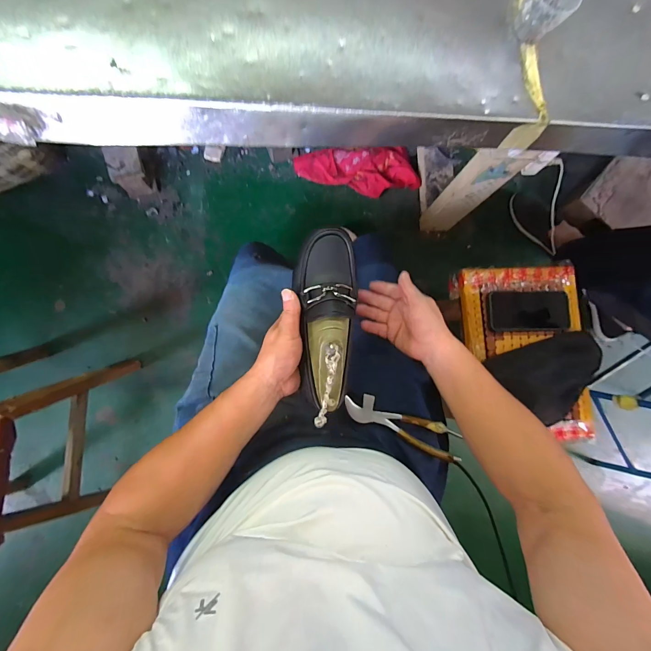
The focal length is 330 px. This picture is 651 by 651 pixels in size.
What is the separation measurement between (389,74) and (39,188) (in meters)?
1.190

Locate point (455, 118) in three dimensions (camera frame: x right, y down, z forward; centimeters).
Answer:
(16.7, -26.4, 41.9)

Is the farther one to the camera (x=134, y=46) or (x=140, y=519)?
(x=134, y=46)

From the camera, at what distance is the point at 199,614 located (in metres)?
0.220

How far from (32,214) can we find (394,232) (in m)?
1.191

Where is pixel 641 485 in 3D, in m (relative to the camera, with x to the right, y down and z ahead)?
(1.118, 0.566, 1.160)

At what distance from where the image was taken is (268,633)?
21.3 centimetres

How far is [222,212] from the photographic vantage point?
110.6 cm

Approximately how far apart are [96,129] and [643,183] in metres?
1.662

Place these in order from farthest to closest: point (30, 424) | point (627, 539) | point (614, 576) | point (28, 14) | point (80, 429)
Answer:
point (627, 539)
point (30, 424)
point (80, 429)
point (28, 14)
point (614, 576)

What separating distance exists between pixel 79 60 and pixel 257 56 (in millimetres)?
210

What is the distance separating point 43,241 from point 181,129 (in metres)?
0.953

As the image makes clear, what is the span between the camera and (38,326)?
100.4 centimetres

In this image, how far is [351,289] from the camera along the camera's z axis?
41.6 cm

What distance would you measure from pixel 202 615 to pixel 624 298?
3.578ft

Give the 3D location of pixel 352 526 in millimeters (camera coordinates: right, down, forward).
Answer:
(27, 195, 319)

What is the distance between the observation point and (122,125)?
1.324ft

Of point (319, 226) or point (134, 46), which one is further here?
point (319, 226)

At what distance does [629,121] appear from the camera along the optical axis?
445 mm

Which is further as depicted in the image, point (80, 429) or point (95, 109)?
point (80, 429)

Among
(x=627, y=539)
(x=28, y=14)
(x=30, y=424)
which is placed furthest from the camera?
(x=627, y=539)

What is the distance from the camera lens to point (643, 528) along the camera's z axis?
115.6cm

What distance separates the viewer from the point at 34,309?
1.016 m
